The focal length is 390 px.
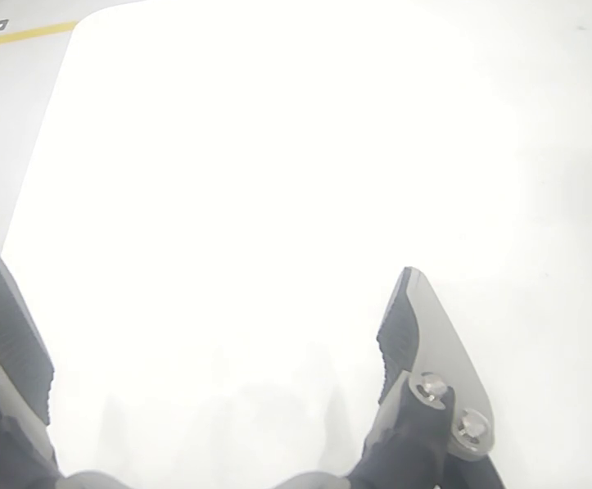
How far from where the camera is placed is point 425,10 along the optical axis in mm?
452

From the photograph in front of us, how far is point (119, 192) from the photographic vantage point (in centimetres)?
29.7

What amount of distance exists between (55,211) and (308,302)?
213mm

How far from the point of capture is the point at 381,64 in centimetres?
39.6

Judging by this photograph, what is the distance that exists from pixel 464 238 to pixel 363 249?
0.064 m

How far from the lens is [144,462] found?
0.620ft

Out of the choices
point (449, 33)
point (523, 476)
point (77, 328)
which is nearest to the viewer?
point (523, 476)

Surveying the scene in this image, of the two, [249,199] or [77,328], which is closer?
[77,328]

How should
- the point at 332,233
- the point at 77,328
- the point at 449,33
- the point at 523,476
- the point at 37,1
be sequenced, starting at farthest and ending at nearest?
1. the point at 37,1
2. the point at 449,33
3. the point at 332,233
4. the point at 77,328
5. the point at 523,476

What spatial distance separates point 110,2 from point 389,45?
2354 millimetres

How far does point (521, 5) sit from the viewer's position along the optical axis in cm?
45.9

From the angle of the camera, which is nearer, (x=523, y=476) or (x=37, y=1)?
(x=523, y=476)

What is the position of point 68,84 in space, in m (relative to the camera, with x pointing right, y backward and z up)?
(-0.244, -0.385, 0.176)

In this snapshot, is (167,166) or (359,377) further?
(167,166)

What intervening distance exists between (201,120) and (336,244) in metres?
0.174

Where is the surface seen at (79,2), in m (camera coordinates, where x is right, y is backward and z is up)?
(-1.266, -2.105, 1.455)

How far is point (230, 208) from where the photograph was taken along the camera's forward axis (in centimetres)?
29.0

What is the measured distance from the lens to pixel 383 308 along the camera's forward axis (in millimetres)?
246

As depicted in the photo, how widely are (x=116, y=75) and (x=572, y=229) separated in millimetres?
418

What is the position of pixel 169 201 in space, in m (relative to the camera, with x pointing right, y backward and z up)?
(-0.097, -0.292, 0.033)

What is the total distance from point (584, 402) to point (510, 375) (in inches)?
1.41

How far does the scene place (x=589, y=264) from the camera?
270 millimetres

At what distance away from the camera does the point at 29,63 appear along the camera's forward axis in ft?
5.815
